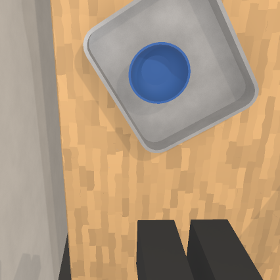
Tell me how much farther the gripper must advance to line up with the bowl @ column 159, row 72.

12.4 in

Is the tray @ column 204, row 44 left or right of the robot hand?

right

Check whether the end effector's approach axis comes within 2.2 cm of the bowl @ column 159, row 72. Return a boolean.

false

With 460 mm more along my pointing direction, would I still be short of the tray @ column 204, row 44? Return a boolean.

false

